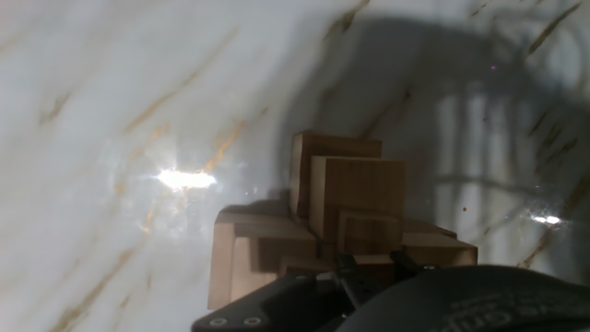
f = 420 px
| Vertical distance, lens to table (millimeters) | 345 |
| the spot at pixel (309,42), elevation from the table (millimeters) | 0 |
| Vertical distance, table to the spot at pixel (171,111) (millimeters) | 0 |
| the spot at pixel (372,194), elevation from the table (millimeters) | 110 |
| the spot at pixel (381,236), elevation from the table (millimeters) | 128 |
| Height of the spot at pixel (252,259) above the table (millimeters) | 110 |
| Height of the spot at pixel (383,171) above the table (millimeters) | 110 |
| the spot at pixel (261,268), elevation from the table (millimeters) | 110 |
